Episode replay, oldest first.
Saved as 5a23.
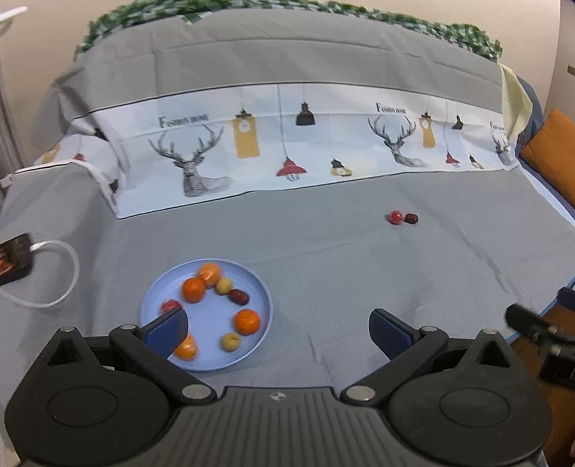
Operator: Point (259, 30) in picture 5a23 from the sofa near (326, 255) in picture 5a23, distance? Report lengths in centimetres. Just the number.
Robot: 58.3
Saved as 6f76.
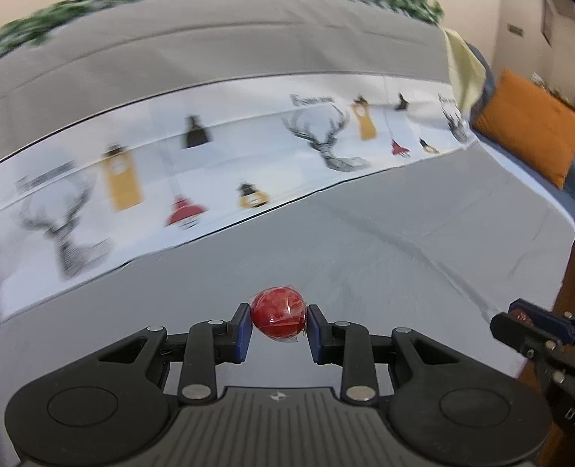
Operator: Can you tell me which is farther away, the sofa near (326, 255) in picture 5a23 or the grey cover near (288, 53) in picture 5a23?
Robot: grey cover
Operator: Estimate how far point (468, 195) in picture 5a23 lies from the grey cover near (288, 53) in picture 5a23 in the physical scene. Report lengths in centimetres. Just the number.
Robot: 64.3
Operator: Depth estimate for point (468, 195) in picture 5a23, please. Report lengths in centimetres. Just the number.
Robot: 69.5
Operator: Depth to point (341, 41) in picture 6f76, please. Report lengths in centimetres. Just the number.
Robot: 57.0
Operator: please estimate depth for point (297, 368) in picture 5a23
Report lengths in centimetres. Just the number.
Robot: 34.0
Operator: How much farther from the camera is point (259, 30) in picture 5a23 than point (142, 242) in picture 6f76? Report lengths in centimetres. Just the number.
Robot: 12.4
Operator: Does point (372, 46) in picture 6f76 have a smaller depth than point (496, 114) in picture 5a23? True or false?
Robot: True
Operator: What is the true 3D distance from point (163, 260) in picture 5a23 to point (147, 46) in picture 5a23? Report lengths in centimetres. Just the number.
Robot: 52.9
